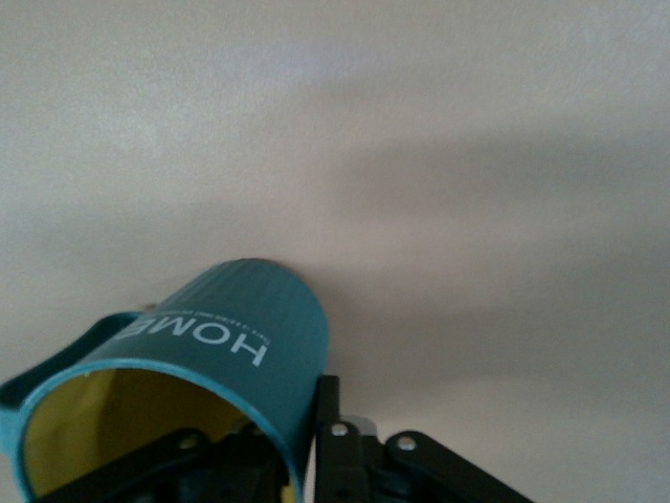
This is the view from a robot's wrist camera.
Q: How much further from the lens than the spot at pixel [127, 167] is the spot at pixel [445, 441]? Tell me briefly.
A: Something like 29 mm.
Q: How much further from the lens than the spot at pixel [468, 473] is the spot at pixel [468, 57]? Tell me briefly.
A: Something like 60 mm.
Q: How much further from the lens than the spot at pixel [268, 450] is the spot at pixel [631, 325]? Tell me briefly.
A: Something like 75 mm.
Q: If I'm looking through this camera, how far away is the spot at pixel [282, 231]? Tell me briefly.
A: 184 mm, roughly.
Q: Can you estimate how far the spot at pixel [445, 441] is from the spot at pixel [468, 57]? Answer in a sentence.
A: It's about 183 mm.
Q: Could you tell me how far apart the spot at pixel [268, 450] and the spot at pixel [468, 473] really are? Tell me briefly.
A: approx 52 mm
